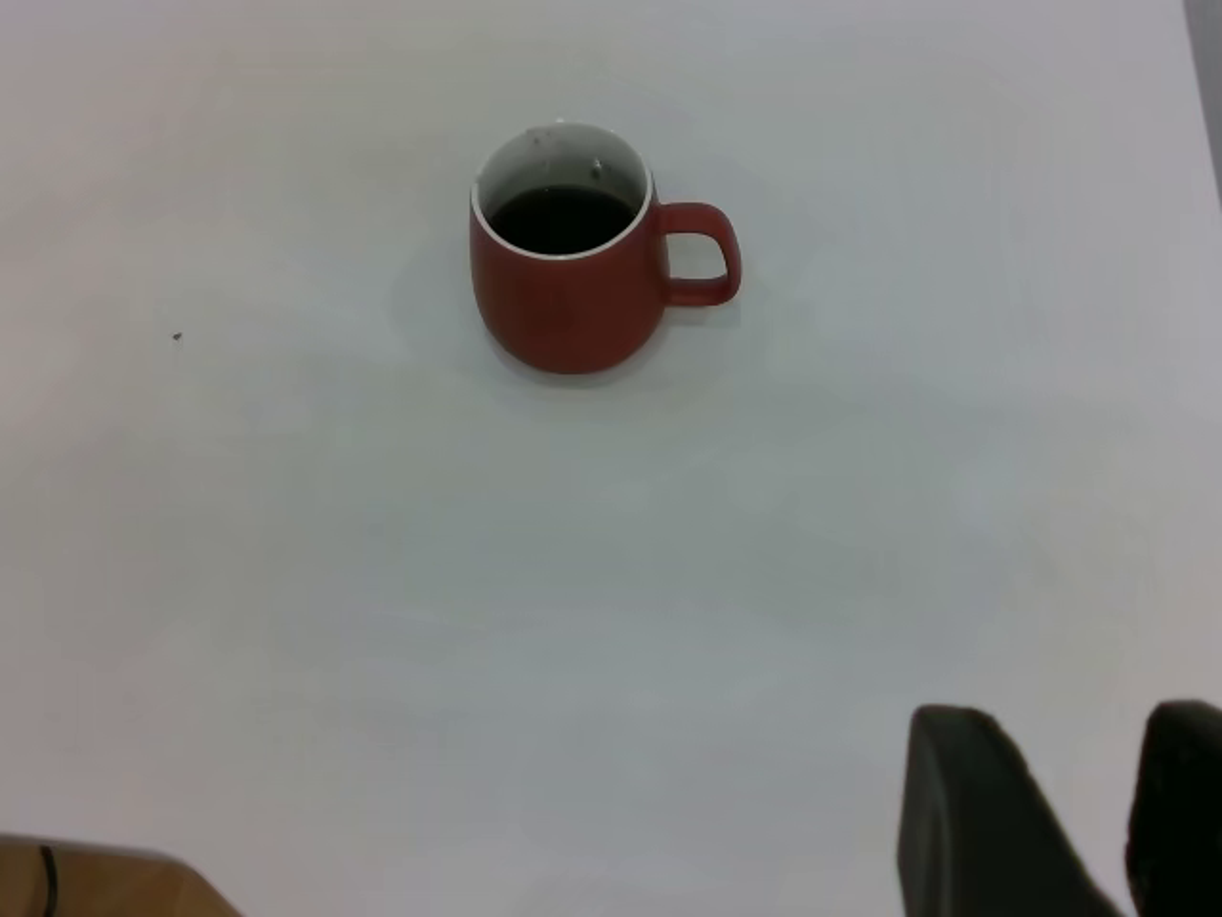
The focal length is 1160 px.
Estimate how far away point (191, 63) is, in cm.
68.5
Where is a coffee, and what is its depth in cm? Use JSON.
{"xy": [545, 220], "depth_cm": 54.8}
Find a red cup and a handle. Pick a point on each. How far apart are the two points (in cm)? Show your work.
Red cup: at (569, 314), depth ≈ 51.8 cm
Handle: at (680, 218), depth ≈ 52.7 cm
Offset across the image ≈ 6.7 cm
Depth offset = 52.7 - 51.8 = 0.9 cm
Distance = sqrt(offset across the image^2 + depth offset^2) = sqrt(6.7^2 + 0.9^2) = 6.8 cm
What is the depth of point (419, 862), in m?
0.457
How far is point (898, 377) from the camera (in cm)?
56.7
